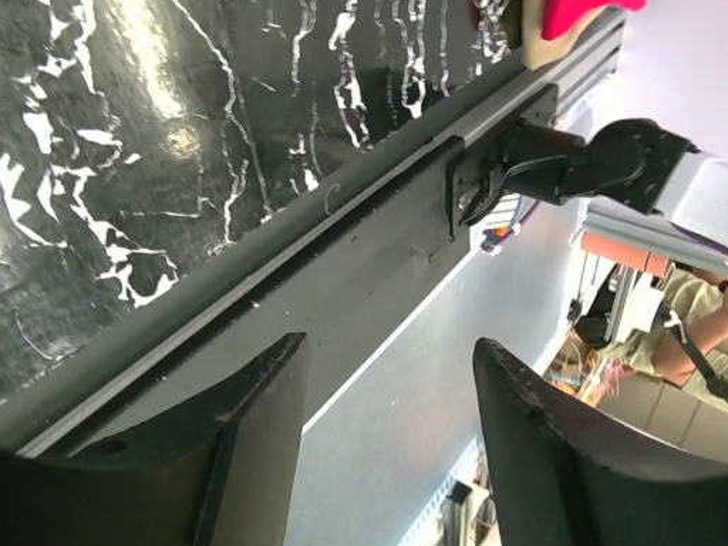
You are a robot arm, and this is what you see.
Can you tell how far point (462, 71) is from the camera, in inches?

Somewhere near 15.9 inches.

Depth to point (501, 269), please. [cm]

Close to 61.0 centimetres.

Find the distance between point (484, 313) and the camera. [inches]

About 24.2 inches.

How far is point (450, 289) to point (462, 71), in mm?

Just about 198 millimetres.

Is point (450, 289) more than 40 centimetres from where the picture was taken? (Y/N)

Y

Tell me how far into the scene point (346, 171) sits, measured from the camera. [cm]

Roughly 34.0 centimetres from the viewpoint.

